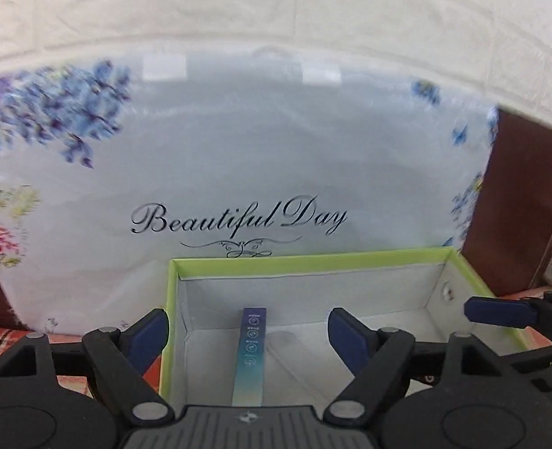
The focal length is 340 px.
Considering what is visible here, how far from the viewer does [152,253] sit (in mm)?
262

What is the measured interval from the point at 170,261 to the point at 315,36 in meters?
0.213

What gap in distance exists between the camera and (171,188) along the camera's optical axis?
23.6 cm

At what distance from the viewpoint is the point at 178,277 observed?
271 mm

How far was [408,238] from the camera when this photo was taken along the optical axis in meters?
0.304

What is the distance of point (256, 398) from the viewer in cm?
22.1

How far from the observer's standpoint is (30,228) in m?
0.222

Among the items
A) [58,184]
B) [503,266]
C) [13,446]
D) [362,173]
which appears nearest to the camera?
[13,446]

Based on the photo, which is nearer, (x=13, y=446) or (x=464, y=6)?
(x=13, y=446)

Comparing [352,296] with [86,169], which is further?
[352,296]

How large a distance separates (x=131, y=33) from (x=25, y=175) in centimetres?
13.4

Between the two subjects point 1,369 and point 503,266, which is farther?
point 503,266

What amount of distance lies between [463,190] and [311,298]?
0.184m

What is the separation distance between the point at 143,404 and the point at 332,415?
0.039 metres

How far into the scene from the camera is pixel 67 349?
0.083m

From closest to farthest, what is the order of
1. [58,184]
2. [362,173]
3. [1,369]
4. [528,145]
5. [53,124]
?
[1,369]
[53,124]
[58,184]
[362,173]
[528,145]

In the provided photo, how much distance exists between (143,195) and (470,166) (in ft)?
0.956

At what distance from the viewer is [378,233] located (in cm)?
29.4

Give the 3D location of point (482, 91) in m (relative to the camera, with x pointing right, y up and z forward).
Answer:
(0.208, 0.132, 0.267)

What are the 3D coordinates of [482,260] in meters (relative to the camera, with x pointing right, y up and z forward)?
(0.254, -0.042, 0.352)

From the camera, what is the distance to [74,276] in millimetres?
257

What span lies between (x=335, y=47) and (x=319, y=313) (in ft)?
0.797

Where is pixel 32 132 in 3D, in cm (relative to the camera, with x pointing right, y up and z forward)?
(-17.5, 6.9, 18.9)
